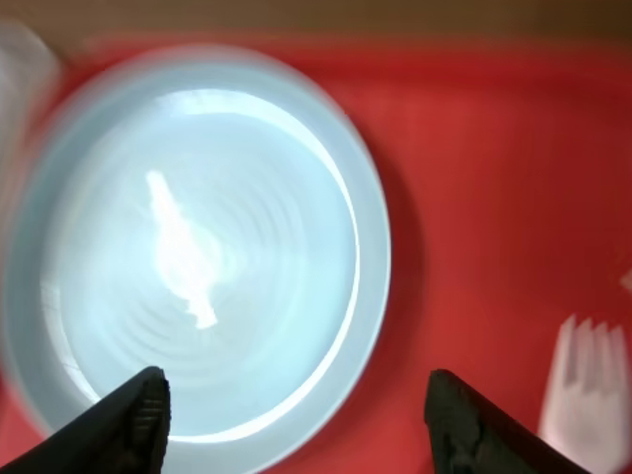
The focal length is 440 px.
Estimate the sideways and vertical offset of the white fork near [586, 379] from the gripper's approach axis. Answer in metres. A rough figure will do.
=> The gripper should go 0.10 m to the right and 0.04 m down.
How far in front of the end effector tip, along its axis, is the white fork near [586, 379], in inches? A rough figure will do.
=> The white fork near [586, 379] is 2 in ahead.
